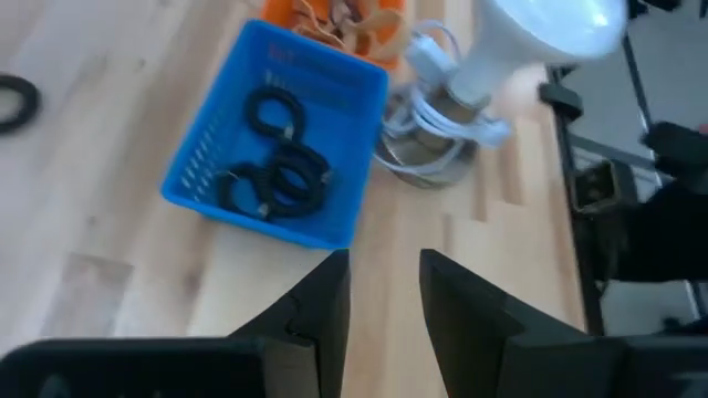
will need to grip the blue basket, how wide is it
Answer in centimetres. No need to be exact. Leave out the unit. 11
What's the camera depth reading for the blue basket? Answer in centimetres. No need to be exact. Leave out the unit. 24
